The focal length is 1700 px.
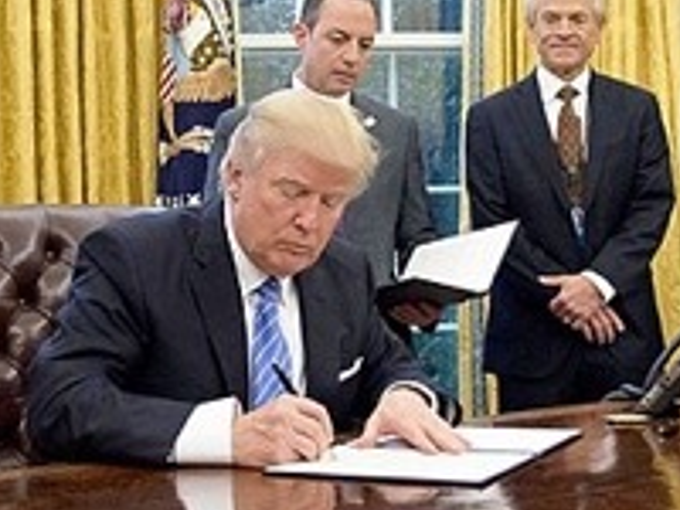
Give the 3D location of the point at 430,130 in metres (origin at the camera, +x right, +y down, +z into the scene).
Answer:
(0.30, -0.41, 5.65)

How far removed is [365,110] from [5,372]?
1.30 metres

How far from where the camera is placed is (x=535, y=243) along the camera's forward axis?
13.1 ft

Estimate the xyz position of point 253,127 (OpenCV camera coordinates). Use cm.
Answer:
(-12, -18, 240)

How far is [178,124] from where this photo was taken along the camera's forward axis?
4859mm

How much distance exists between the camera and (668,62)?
18.4 ft

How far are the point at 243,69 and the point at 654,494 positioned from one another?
3671mm

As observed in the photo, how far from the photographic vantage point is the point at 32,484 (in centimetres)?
214

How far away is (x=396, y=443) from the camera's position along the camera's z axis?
7.77 feet

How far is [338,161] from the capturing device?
2.37m

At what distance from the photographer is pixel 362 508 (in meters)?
1.86

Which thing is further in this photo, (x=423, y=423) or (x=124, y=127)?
(x=124, y=127)

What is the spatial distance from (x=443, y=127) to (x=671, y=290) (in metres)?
0.93

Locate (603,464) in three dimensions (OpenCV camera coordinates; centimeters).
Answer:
(35, 27, 221)

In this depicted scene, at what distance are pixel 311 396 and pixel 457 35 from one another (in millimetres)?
3249

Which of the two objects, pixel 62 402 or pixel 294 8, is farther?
pixel 294 8

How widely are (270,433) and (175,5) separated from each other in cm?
290

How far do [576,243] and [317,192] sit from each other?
1700 mm

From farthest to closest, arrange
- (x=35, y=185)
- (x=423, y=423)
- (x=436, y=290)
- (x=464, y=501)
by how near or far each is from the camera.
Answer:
1. (x=35, y=185)
2. (x=436, y=290)
3. (x=423, y=423)
4. (x=464, y=501)

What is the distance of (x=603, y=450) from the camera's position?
236 cm

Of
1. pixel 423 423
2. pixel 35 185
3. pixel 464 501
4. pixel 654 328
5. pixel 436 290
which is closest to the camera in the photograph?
pixel 464 501

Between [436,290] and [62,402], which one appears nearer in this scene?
[62,402]

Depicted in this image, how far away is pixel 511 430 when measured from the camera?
102 inches
